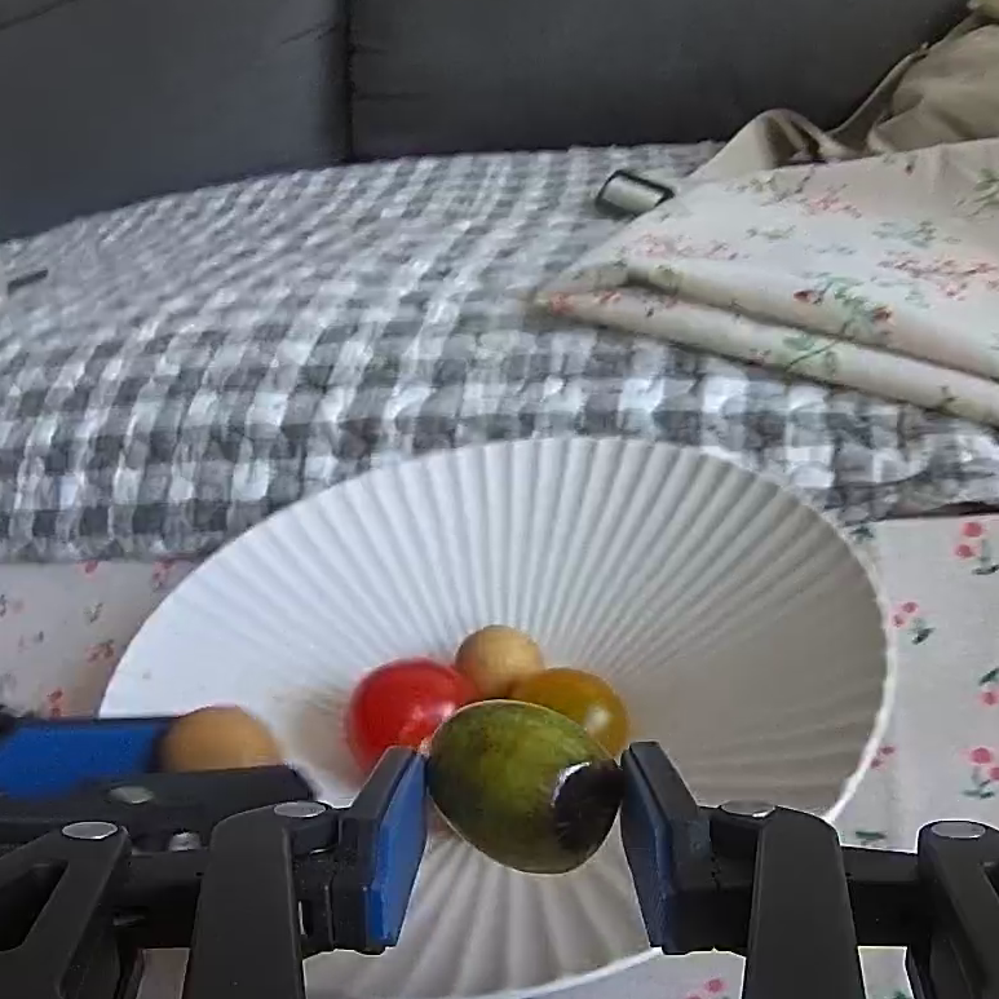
Measured across, the green fruit comes to 1.1 inches.
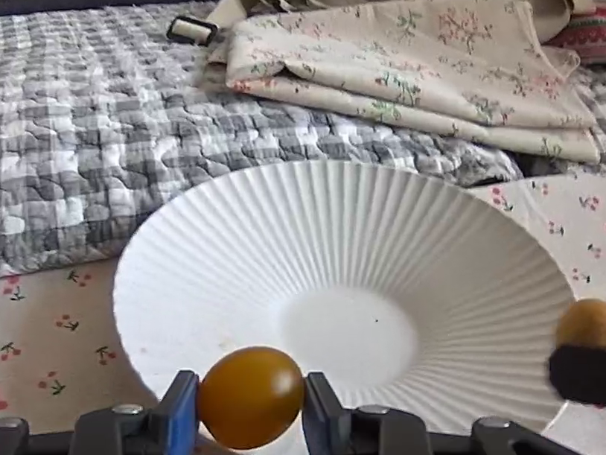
Measured across, the smooth amber round fruit at column 252, row 393 comes to 1.2 inches.
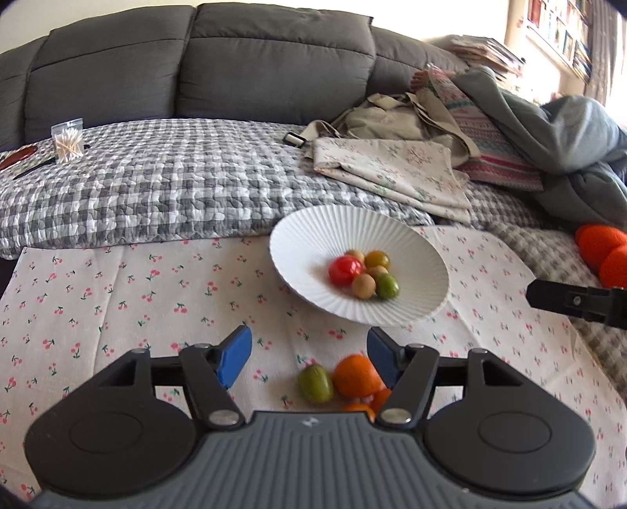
Measured across, the red tomato comes to 1.5 inches.
